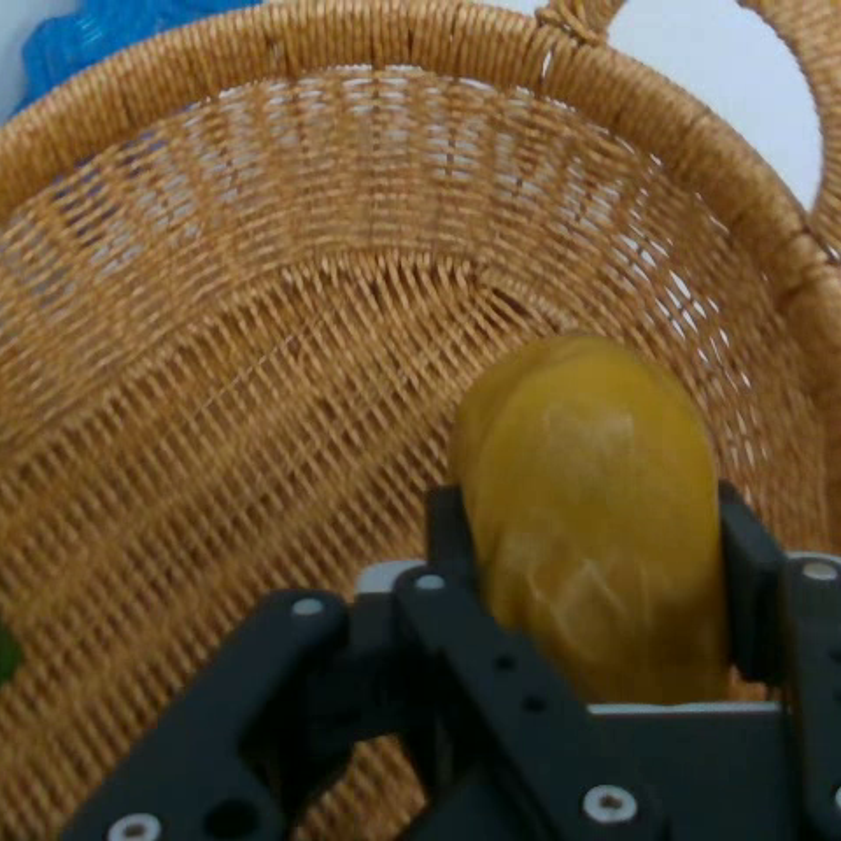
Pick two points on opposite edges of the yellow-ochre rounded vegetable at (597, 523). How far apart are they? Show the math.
Actual size: about 4.0 cm
Edges: (473, 540), (719, 508)
Size in pixels = sqrt((719 - 473)^2 + (540 - 508)^2) = 248 px
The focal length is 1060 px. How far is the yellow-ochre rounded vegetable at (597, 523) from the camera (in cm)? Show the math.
Depth = focal length * actual size / size in pixels = 1060 * 4.0 / 248 = 17.1 cm
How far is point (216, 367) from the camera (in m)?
0.337
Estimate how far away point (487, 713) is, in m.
0.108
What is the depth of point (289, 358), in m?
0.336
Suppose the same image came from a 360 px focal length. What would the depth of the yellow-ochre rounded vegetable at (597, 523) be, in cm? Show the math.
Depth = focal length * actual size / size in pixels = 360 * 4.0 / 248 = 5.8 cm
